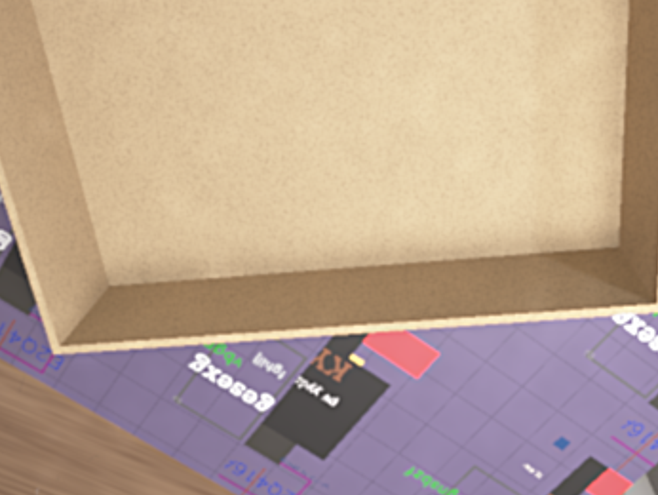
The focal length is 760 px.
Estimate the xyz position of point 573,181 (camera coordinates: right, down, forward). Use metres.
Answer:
(0.138, -0.037, 0.424)

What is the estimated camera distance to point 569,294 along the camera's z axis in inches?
15.29

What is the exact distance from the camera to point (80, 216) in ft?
1.467

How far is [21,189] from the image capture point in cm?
38.6

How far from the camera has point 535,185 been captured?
0.427m

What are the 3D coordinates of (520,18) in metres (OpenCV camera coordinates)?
(0.099, -0.118, 0.394)

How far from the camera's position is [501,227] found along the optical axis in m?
0.438

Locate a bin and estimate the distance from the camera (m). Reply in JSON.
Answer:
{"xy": [324, 75], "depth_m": 0.415}

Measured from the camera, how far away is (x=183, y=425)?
516 millimetres

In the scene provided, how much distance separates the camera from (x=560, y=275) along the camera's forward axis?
41.1cm

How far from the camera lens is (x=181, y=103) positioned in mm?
429
